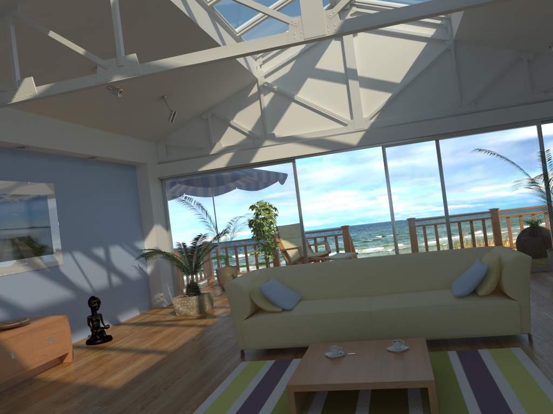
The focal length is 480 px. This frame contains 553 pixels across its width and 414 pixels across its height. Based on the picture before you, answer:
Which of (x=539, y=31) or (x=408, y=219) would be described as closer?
(x=539, y=31)

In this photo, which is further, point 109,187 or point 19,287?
point 109,187

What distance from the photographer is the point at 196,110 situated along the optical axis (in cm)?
718

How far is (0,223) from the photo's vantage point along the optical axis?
4.68 m

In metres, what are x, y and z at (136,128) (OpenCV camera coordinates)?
(-1.96, -1.11, 6.71)

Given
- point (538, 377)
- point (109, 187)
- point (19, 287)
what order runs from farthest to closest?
1. point (109, 187)
2. point (19, 287)
3. point (538, 377)

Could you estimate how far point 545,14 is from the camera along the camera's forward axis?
5.15m

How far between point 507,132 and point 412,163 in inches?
50.8

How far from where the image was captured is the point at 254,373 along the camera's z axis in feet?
11.7

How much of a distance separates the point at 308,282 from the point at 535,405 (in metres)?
2.33

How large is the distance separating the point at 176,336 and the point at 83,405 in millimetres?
1815

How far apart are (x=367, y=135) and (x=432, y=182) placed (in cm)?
111

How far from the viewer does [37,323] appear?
4375 millimetres

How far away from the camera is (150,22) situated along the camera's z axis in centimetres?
457

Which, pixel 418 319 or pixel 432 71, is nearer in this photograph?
pixel 418 319

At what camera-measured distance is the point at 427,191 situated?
21.8ft

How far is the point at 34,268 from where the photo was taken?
16.6 feet

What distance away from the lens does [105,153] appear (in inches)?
245

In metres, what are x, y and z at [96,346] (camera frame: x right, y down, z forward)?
(-1.95, 1.51, 5.18)

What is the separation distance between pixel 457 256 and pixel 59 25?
156 inches

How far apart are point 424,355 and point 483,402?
408 mm

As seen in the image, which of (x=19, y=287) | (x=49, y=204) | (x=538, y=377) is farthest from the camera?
(x=49, y=204)

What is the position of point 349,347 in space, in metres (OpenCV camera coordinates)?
(0.49, 0.96, 3.25)
